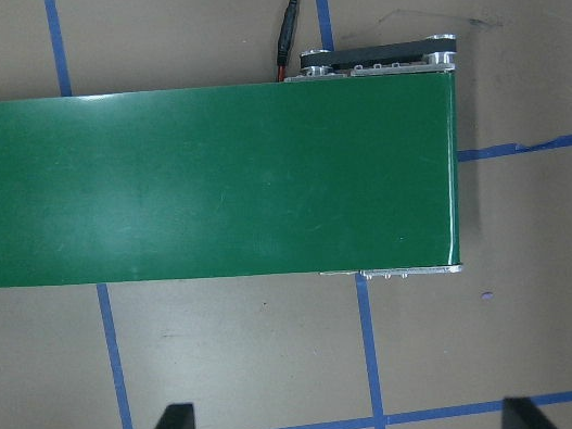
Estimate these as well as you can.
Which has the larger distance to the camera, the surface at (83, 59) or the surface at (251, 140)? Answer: the surface at (83, 59)
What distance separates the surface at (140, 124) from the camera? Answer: 40.9 centimetres
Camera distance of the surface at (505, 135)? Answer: 44.8 centimetres
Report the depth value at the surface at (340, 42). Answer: 45.3 centimetres
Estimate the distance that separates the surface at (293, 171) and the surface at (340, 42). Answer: 13.7 centimetres
